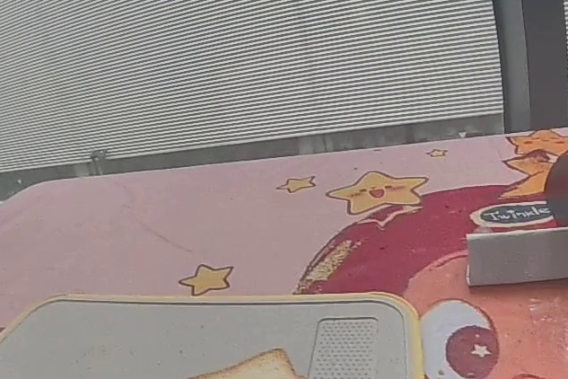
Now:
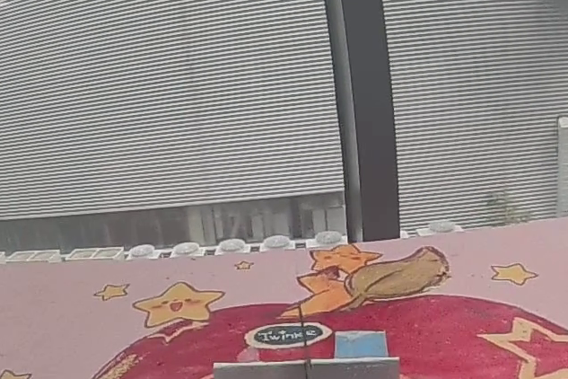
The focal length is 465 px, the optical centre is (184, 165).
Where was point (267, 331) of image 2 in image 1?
[493, 211]
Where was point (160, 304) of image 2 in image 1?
[357, 192]
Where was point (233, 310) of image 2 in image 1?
[445, 193]
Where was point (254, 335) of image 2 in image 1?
[480, 215]
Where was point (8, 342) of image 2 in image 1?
[195, 244]
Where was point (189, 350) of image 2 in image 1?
[412, 233]
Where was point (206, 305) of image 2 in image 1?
[412, 191]
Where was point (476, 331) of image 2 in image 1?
out of view
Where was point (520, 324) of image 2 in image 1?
out of view
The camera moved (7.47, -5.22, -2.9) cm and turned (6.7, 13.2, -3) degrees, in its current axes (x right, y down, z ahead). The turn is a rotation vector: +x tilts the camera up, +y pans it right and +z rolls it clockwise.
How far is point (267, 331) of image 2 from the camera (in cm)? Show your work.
Same point in image 1: (493, 211)
Lens distortion: too large to triangulate
Depth ≈ 34.7 cm
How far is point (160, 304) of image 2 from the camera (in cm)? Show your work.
Same point in image 1: (357, 192)
Lens distortion: too large to triangulate
Depth ≈ 41.8 cm
